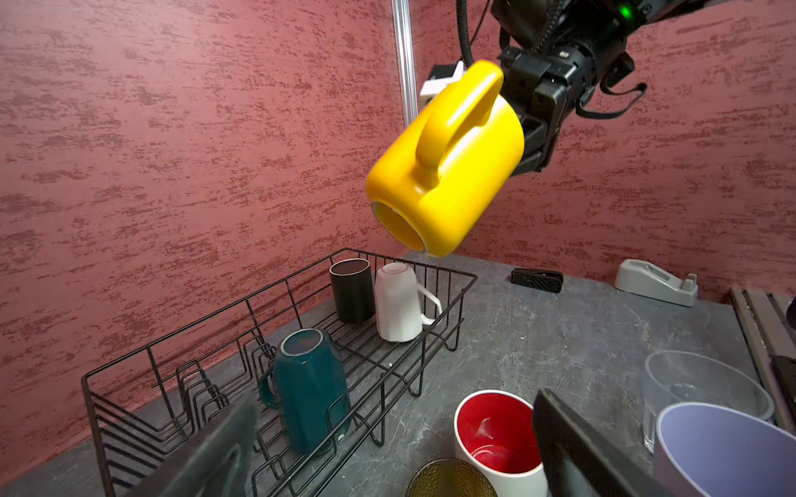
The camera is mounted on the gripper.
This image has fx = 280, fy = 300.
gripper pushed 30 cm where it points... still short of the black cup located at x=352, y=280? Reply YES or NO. YES
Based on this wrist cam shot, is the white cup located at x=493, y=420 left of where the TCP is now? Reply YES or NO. NO
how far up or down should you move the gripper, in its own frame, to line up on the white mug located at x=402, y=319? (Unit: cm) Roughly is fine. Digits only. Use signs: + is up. -22
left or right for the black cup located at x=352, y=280 left
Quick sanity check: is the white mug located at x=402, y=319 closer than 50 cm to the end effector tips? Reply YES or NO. YES
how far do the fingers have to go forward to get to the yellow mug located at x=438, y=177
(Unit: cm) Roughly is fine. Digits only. 10
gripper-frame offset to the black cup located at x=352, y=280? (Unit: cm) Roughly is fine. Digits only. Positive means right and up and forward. [-7, -20, 38]
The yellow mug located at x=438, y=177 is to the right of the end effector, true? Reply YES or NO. YES
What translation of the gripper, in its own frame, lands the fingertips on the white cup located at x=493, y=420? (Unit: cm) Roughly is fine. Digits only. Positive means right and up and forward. [11, -20, 13]
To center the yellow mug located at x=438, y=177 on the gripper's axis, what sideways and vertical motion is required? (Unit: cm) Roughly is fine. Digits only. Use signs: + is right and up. [3, 5]
